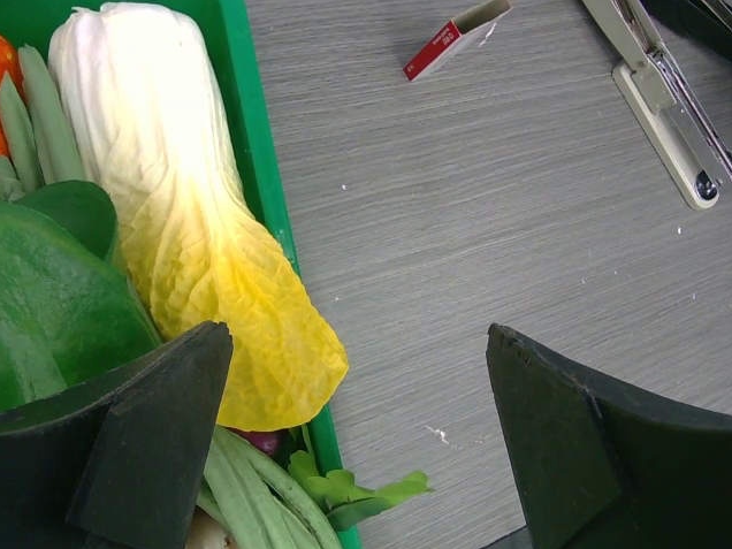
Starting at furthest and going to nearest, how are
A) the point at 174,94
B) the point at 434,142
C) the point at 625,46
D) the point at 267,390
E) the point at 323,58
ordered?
the point at 625,46 → the point at 434,142 → the point at 323,58 → the point at 174,94 → the point at 267,390

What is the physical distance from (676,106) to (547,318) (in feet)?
0.65

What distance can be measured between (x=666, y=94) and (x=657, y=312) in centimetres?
17.9

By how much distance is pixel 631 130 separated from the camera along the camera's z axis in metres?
0.37

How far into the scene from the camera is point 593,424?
0.267 feet

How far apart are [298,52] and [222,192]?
0.435ft

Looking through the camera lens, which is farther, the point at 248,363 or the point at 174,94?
the point at 174,94

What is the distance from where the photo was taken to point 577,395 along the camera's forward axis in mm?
88

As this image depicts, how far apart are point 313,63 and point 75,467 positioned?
0.28m

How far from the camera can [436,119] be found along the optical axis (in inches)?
12.48

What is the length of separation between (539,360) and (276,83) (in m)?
0.24

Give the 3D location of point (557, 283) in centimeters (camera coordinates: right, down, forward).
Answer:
(15.1, 0.7, 35.4)

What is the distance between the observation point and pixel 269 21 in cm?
28.0

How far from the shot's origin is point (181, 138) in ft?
0.64

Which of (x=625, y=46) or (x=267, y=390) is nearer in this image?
(x=267, y=390)

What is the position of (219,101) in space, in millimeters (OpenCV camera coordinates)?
(-70, -83, 216)

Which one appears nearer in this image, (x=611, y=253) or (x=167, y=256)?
(x=167, y=256)

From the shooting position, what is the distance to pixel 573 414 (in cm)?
8.9

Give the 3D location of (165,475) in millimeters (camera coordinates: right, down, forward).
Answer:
(-45, 45, 100)

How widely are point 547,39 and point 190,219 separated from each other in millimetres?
307

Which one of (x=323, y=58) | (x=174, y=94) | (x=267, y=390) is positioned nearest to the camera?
(x=267, y=390)

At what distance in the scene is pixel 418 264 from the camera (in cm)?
31.6

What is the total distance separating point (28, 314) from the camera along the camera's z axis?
11.6cm
